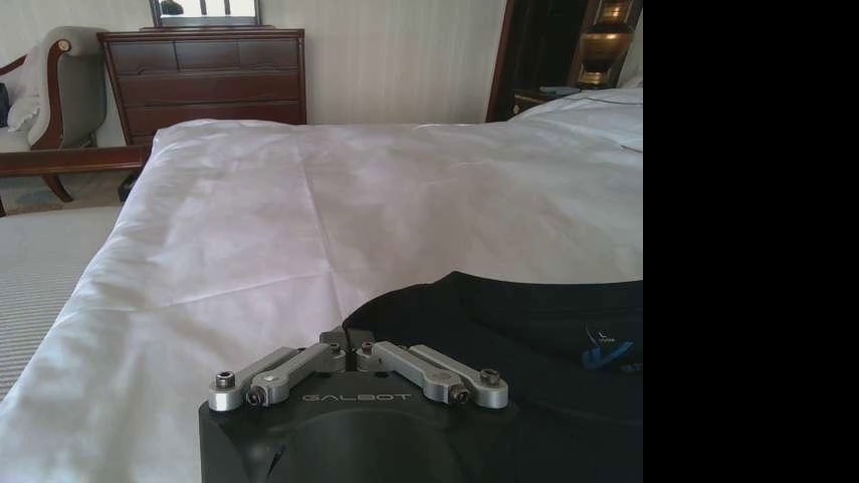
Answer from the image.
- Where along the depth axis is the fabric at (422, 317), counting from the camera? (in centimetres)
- 32.8 centimeters.
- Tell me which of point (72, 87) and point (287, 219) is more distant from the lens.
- Point (72, 87).
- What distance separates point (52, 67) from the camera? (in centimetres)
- 200.1 centimeters.
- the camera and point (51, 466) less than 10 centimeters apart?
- No.
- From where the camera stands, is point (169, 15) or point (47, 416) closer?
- Point (47, 416).
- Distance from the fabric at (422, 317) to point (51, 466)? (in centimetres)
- 28.0 centimeters.
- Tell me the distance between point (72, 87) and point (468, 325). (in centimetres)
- 258.6 centimeters.
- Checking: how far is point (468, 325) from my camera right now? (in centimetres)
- 33.0 centimeters.
